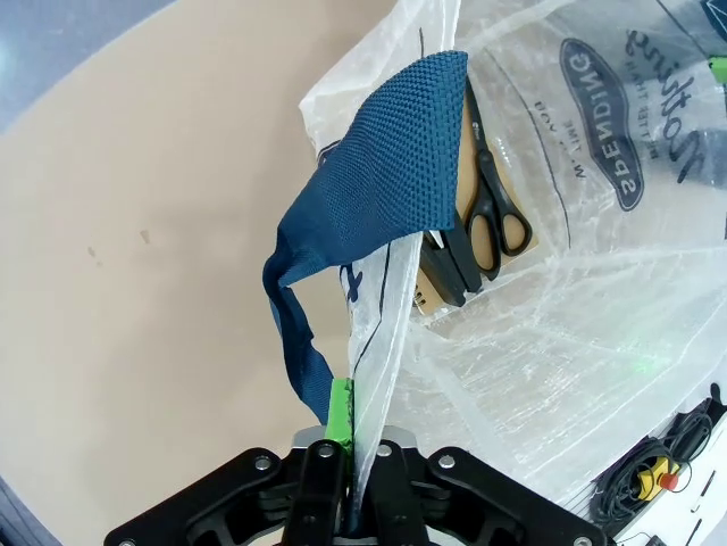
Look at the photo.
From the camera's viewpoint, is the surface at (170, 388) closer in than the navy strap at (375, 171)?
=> Nope
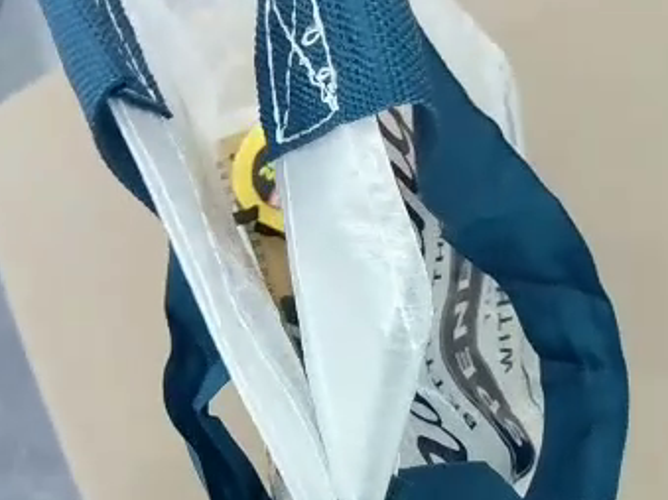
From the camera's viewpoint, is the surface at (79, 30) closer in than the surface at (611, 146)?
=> Yep
